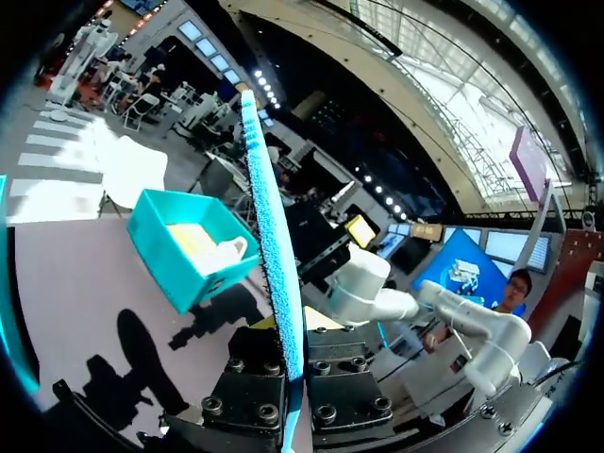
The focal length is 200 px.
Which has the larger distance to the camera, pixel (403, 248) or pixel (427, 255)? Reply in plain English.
Between pixel (403, 248) and pixel (427, 255), the greater distance from the camera belongs to pixel (403, 248).
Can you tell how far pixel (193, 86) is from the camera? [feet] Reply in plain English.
Pixel (193, 86) appears at a camera distance of 13 ft.
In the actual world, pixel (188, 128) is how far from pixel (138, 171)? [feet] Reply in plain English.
A string stretched from pixel (188, 128) to pixel (138, 171) would measure 16 ft.
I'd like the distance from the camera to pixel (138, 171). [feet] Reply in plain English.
By my estimate, pixel (138, 171) is 3 ft from the camera.
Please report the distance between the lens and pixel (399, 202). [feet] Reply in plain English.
The camera sees pixel (399, 202) at a depth of 19 ft.
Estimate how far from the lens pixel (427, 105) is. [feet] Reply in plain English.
From where the picture was taken, pixel (427, 105) is about 12 ft away.
